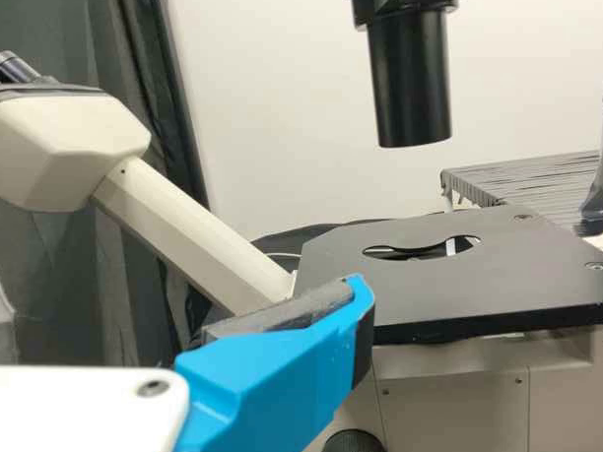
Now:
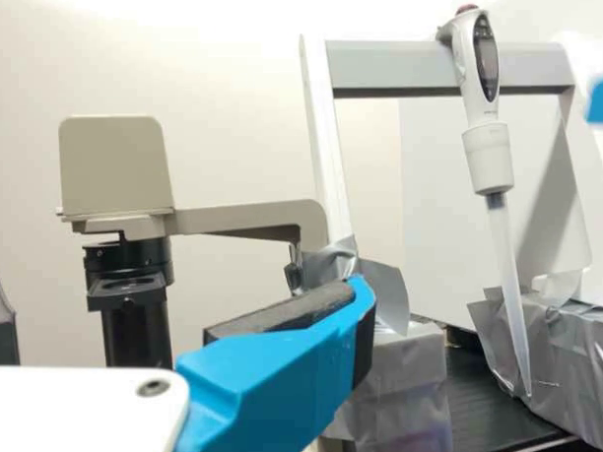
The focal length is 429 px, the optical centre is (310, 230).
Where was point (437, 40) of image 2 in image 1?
out of view
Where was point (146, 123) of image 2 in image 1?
out of view
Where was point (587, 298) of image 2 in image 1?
out of view
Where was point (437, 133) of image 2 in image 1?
out of view
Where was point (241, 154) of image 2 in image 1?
out of view
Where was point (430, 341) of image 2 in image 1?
out of view
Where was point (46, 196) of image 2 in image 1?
[239, 48]
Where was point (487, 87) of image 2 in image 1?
out of view
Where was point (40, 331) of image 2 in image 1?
[248, 183]
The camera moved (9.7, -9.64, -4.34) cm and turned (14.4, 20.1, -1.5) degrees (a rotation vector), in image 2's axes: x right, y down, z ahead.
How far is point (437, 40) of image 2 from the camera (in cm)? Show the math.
In image 1: out of view, so can't triangulate
Depth ≈ 41.0 cm
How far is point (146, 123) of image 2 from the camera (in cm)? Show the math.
In image 1: out of view, so can't triangulate
Depth ≈ 30.5 cm
